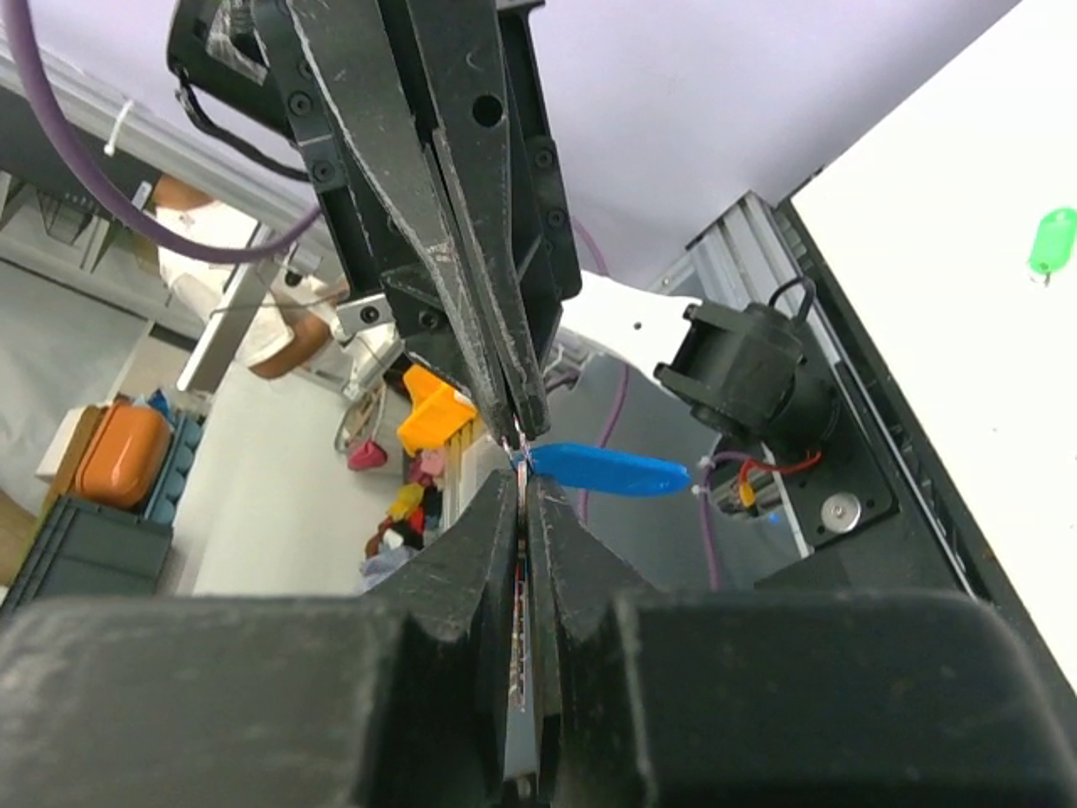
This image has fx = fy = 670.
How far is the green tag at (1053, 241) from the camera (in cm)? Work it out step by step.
Real span ≈ 4.8 cm
Edge pixels: (1043, 275), (1065, 208)
Span in pixels = √((1065 − 1043)² + (275 − 208)²) = 71 px
Depth = focal length × real span ÷ span in pixels = 670 × 4.8 ÷ 71 = 45.3 cm
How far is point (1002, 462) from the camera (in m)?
0.408
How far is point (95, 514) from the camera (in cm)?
197.7
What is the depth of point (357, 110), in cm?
15.6
